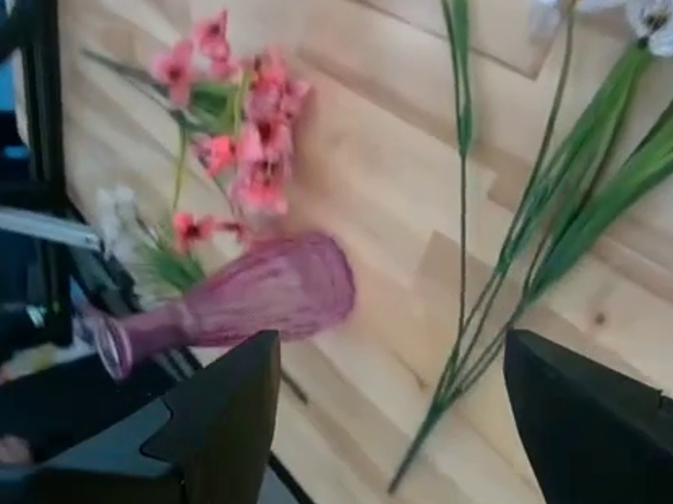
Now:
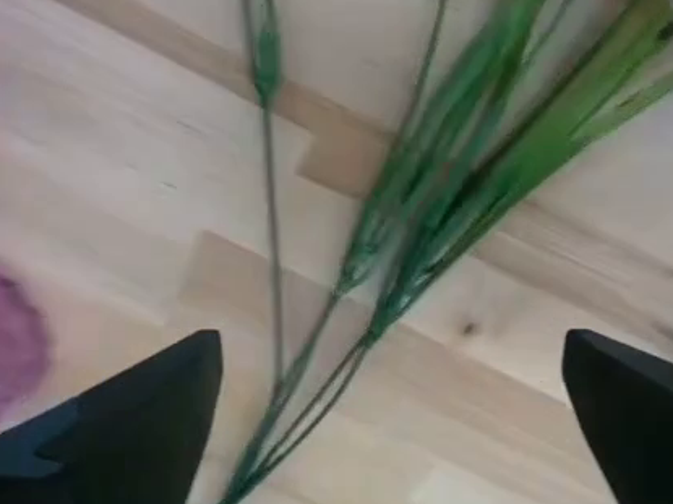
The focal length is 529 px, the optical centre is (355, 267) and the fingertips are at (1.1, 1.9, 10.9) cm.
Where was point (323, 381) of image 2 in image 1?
[492, 338]
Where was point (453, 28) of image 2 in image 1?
[572, 102]
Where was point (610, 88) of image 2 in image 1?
out of view
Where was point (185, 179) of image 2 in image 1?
[427, 198]
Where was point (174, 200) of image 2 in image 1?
[421, 211]
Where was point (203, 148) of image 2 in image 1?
[435, 180]
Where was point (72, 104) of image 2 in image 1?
[378, 156]
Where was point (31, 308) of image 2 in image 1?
[348, 268]
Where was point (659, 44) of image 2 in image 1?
out of view
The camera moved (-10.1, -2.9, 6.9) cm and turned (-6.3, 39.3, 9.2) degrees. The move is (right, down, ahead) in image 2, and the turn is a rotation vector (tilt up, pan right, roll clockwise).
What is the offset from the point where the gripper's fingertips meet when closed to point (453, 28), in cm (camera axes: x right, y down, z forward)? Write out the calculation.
Same point in image 1: (572, 102)
Lens distortion: small
Without the rotation = (572, 102) rotated by (6.3, -39.3, -9.2) degrees = (160, 34)
Disparity in x = 160 - 453 = -293 px
Pixels from centre = 160 - 355 = -195 px
Depth = (focal length * move right - pixels from centre * move ahead) / disparity = (529 * (-10.1) - (-195) * 6.9) / (-293) = (-5342.9 - (-1345.5)) / (-293) = -3997.4 / (-293) = 13.6 cm
Right of the camera = (x - centre x) * depth / focal length = (453 - 355) * 13.6 / 529 = 2.5 cm
Down from the camera = (y - centre y) * depth / focal length = (28 - 267) * 13.6 / 529 = -6.1 cm
Offset = (right, down, depth) - fingertips = (2.5, -6.1, 13.6) - (1.1, 1.9, 10.9) = (1.4, -8.0, 2.7) cm
Is that point where the fingertips would close? no
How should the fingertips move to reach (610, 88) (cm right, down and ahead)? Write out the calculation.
Same point in image 1: out of view, so can't triangulate
Estimated depth ≈ 13.6 cm
Right of the camera = (x - centre x) * depth / focal length = (610 - 355) * 13.6 / 529 = 6.6 cm
Down from the camera = (y - centre y) * depth / focal length = (88 - 267) * 13.6 / 529 = -4.6 cm
Offset = (right, down, depth) - fingertips = (6.6, -4.6, 13.6) - (1.1, 1.9, 10.9) = (5.5, -6.5, 2.7) cm
Is that point where the fingertips would close? no
